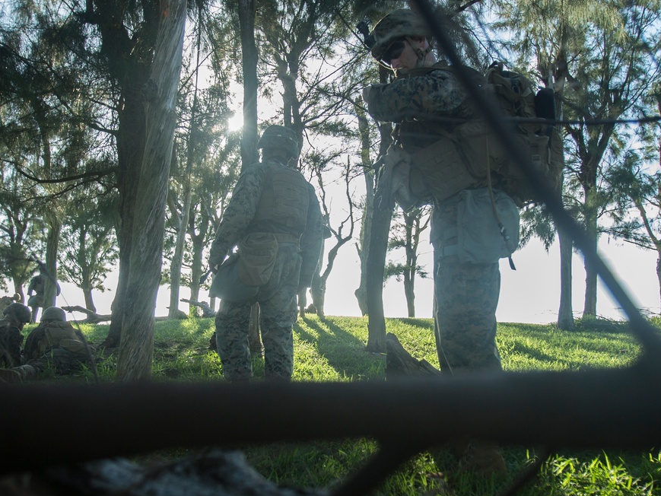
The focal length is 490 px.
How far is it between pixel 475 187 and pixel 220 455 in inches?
81.2

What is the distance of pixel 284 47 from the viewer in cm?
779

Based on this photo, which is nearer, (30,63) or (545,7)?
(545,7)

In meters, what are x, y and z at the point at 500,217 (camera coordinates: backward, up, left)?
(-2.21, 0.14, -0.76)

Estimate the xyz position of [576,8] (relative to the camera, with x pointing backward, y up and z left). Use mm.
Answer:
(-2373, 1151, -1181)

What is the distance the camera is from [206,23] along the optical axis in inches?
208

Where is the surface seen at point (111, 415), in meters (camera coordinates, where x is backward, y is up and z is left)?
(-0.40, -0.14, 0.18)

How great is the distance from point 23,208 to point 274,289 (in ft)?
20.7

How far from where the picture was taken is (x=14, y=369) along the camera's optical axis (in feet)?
11.7

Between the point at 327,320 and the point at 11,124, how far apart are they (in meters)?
7.02

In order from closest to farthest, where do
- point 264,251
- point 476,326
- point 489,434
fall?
point 489,434
point 476,326
point 264,251

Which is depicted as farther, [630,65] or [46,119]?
[46,119]

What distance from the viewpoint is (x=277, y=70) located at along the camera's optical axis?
329 inches

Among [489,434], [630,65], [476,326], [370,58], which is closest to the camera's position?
[489,434]

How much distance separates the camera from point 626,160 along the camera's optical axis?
11.6 feet

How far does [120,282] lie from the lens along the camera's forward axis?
626cm

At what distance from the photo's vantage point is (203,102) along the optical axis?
627 cm

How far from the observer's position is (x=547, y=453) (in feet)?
1.63

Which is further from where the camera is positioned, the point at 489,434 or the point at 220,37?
the point at 220,37

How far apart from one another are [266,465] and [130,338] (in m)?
1.45

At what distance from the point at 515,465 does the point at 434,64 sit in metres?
1.96

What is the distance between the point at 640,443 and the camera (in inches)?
18.5

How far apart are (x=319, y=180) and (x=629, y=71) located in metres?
12.9
